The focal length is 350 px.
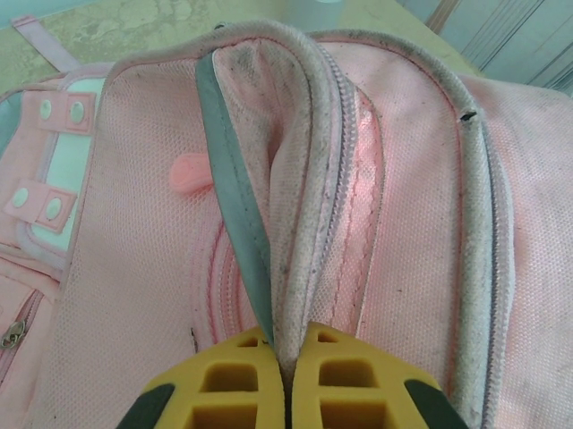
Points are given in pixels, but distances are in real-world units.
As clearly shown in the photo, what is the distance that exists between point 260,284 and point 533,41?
667 millimetres

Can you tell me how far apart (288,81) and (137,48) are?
1.387 ft

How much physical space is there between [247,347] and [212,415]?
1.8cm

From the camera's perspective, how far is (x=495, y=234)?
9.4 cm

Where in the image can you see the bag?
(116, 268)

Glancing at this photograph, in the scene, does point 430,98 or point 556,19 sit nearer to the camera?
point 430,98

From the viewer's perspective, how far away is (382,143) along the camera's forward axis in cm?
10.7

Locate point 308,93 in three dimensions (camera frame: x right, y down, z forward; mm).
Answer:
(6, -28, 82)

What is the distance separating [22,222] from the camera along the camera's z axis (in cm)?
25.0

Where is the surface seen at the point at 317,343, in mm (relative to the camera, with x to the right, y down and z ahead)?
(8, 30, 78)

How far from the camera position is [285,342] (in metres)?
0.072

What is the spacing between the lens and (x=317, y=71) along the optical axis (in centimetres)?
8.2

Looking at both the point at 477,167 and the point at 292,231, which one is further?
the point at 477,167

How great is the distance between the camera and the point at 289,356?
0.234 feet

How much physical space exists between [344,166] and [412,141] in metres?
0.038

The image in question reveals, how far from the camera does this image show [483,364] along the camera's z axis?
8.6 cm

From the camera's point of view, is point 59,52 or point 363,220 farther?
point 59,52

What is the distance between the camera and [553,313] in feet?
0.324
